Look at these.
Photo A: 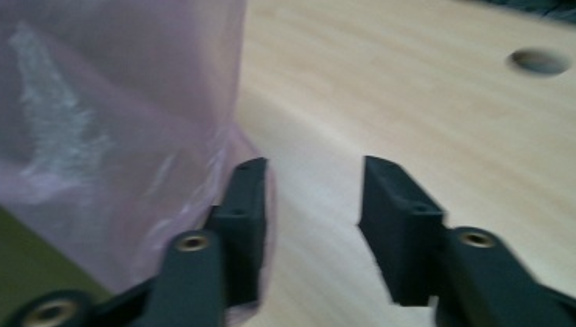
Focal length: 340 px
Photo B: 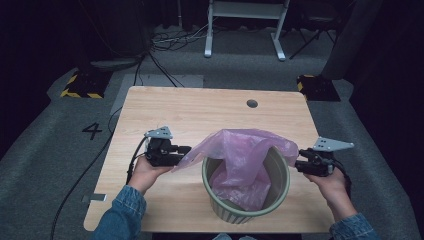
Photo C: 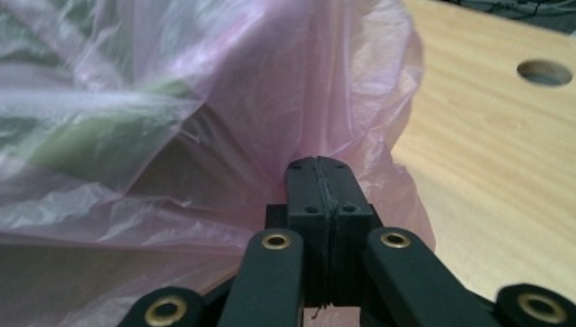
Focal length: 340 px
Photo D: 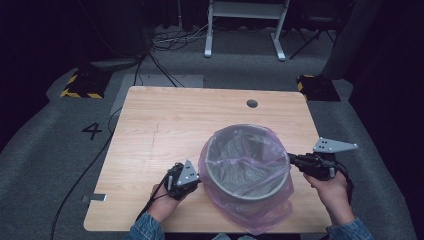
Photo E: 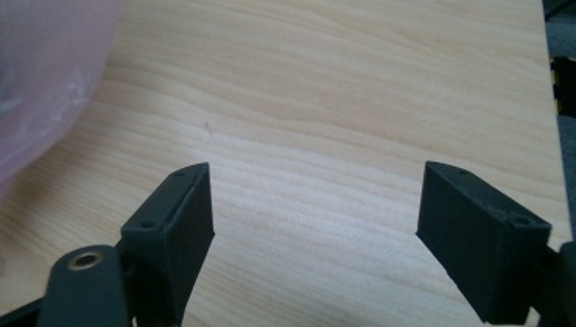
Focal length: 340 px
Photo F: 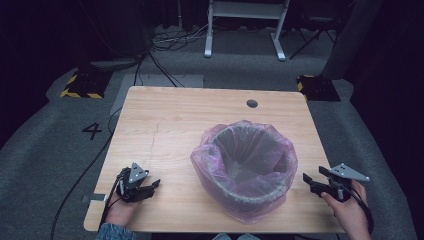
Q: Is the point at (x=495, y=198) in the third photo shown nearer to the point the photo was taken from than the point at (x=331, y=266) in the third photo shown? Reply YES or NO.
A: NO
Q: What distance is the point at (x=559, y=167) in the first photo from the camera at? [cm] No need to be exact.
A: 24 centimeters from the camera.
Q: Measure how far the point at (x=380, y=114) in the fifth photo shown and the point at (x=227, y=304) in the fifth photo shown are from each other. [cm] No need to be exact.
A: roughly 13 centimeters
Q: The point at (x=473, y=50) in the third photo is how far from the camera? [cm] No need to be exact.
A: It's roughly 39 centimeters from the lens.
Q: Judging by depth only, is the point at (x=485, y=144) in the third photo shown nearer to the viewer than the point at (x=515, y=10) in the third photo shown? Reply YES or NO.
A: YES
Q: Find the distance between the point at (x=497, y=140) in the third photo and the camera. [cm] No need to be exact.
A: 30 centimeters.
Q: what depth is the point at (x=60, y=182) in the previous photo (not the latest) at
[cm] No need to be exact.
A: 16 centimeters.
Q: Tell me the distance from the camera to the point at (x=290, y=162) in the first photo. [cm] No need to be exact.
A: Estimated at 27 centimeters.
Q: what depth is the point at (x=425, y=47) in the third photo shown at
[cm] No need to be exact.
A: Around 41 centimeters.
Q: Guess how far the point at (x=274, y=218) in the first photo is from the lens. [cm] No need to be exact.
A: Roughly 24 centimeters.
